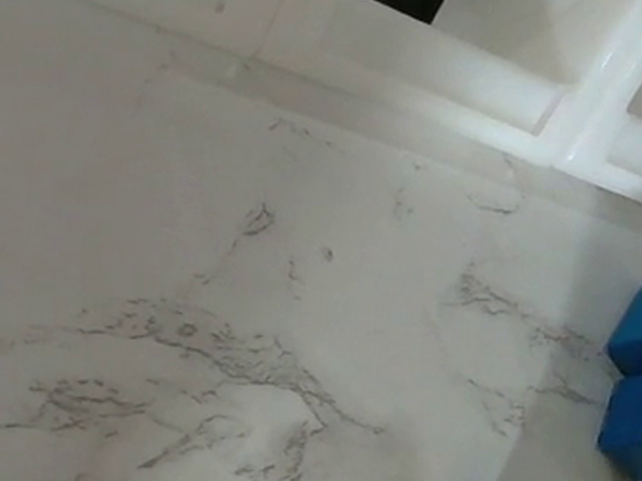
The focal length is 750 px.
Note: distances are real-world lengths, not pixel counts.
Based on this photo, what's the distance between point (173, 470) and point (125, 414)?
~2.1 cm.

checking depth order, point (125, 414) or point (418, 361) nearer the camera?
Point (125, 414).

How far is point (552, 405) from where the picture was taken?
~28.1 cm.

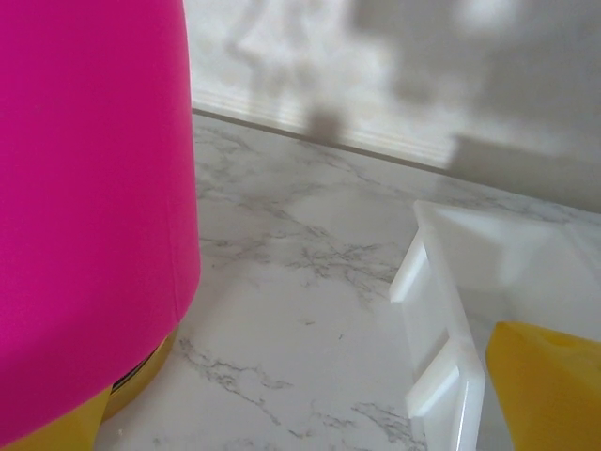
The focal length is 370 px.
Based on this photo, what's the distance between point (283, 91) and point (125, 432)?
~40.6 cm.

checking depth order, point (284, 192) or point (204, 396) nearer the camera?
Point (204, 396).

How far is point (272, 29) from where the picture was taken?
~43.3 cm.

